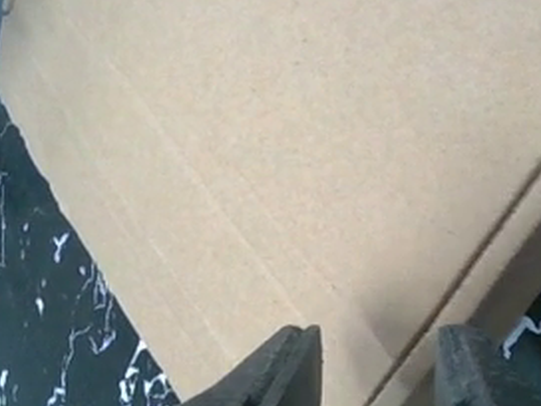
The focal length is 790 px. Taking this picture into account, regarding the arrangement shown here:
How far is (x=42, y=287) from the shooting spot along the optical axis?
1.158 feet

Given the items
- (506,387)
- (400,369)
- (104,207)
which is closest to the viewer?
(506,387)

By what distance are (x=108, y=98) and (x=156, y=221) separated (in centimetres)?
4.0

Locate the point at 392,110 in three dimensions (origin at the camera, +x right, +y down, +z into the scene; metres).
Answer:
(0.024, -0.018, 0.155)

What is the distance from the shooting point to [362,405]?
6.51 inches

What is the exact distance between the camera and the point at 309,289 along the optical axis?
17.5 centimetres

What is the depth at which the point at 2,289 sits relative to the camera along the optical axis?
0.385 m

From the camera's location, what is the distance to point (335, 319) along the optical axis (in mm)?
170

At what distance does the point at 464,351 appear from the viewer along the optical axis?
118 mm

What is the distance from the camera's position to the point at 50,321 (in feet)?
1.144

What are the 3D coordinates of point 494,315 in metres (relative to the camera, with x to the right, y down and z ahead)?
(0.045, 0.023, 0.153)

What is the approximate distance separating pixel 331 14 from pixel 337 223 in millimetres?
44

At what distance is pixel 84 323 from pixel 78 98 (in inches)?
4.47

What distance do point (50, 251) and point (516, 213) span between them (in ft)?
0.817

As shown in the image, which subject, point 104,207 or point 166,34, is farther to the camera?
point 104,207

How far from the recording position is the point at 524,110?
0.132m

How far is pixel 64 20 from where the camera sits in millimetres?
252

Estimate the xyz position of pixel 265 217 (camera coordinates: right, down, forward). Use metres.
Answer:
(-0.001, 0.004, 0.185)

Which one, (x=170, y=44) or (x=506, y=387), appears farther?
(x=170, y=44)

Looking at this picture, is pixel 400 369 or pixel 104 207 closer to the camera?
pixel 400 369

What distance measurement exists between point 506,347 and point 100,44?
5.58 inches

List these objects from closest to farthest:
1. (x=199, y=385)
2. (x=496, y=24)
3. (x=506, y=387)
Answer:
(x=506, y=387)
(x=496, y=24)
(x=199, y=385)

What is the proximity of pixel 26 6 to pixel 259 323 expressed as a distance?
0.471ft
